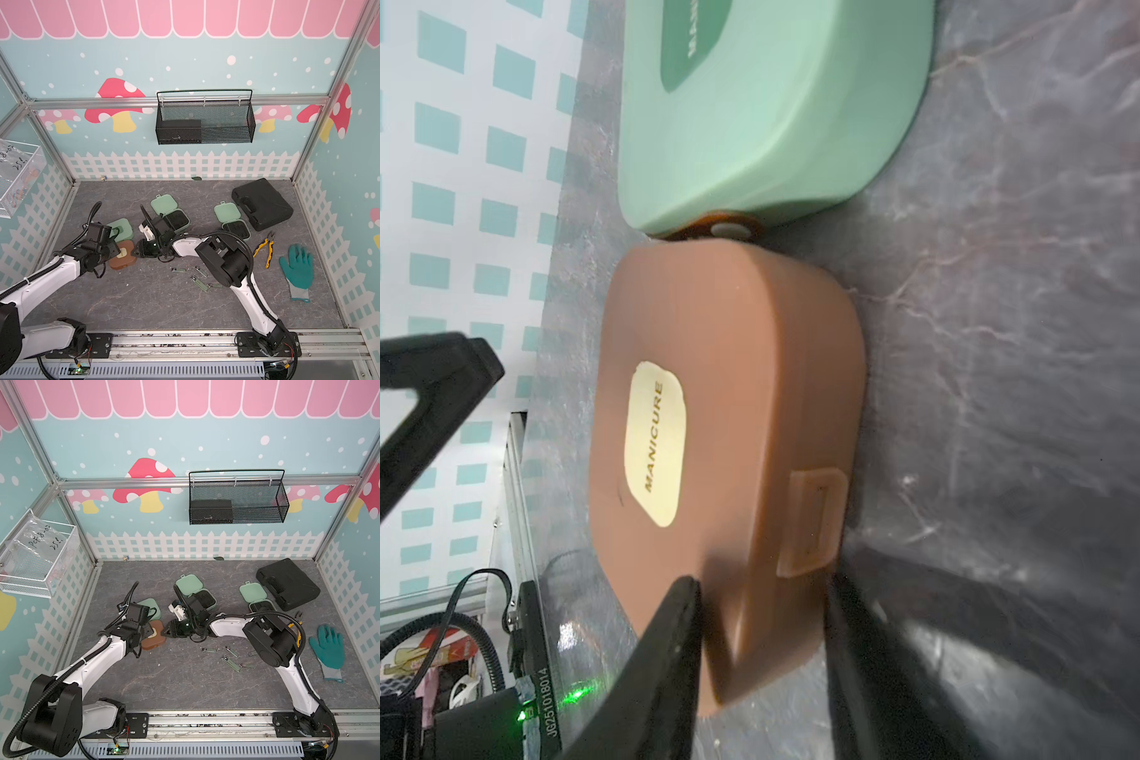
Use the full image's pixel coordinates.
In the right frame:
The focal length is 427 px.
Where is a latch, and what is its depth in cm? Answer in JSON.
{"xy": [815, 519], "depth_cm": 9.4}
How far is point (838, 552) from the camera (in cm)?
9.8
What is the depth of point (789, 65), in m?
0.076
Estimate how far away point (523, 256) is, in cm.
42.9
